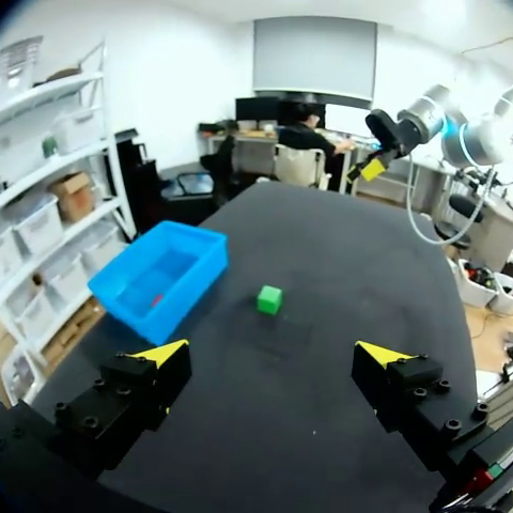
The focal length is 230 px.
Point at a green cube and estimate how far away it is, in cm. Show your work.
Position in the image: (269, 298)
Opposite edges: (266, 312), (273, 286)
Size in pixels = sqrt((273 - 266)^2 + (312 - 286)^2) = 27 px
True size: about 4.3 cm
Distance = focal length * true size / size in pixels = 230 * 4.3 / 27 = 36.6 cm
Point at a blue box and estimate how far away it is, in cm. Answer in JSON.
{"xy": [156, 280], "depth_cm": 40.6}
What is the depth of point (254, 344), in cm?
31.4
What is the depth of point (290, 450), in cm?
19.2
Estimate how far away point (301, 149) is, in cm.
166.0
